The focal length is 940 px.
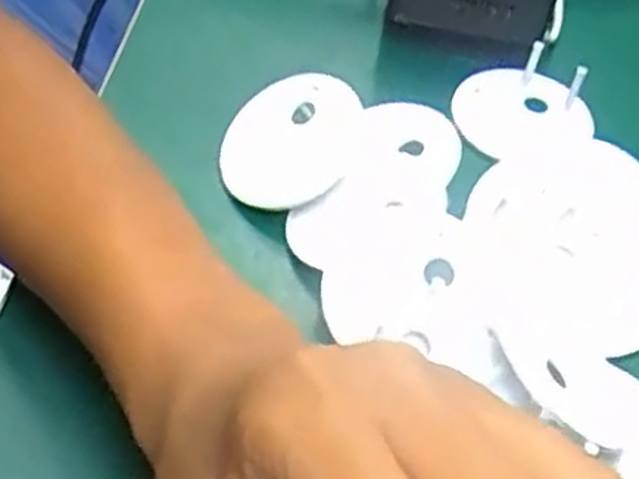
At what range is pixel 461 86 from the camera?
436mm

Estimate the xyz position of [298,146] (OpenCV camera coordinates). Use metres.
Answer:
(-0.009, -0.038, 0.390)

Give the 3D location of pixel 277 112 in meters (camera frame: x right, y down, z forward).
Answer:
(-0.017, -0.052, 0.388)

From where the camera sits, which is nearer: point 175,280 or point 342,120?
point 175,280

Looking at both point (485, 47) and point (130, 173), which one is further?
point (485, 47)

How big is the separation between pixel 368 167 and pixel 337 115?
0.024 meters

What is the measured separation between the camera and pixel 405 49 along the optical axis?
462 millimetres

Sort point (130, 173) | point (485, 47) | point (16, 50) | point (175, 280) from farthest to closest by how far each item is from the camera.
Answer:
1. point (485, 47)
2. point (16, 50)
3. point (130, 173)
4. point (175, 280)

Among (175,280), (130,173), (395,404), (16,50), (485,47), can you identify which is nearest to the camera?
(395,404)

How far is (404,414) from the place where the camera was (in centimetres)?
17.7

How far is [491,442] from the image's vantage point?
17.5 centimetres

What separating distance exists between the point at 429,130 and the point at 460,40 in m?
0.084

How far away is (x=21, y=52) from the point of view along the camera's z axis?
35.7 cm

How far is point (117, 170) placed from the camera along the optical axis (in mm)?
316

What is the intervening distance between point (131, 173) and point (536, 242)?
0.164 m

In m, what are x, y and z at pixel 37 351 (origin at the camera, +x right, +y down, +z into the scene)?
(-0.100, 0.040, 0.330)

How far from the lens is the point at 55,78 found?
0.352 meters

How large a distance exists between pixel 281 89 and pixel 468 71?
0.344 feet

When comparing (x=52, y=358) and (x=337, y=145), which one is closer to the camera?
(x=52, y=358)

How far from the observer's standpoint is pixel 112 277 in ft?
0.928

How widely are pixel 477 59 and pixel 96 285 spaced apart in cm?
23.3

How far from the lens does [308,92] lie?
15.27 inches
